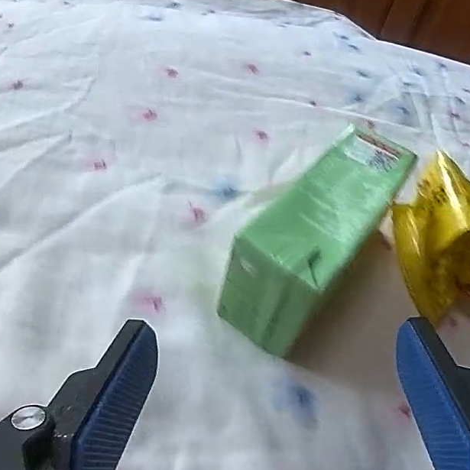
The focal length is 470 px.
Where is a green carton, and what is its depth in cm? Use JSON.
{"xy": [288, 257], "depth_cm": 13.5}
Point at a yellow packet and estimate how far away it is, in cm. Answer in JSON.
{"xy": [462, 243], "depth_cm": 16.8}
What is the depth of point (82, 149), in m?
0.198
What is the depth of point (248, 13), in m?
0.449
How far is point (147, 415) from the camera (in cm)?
13.6
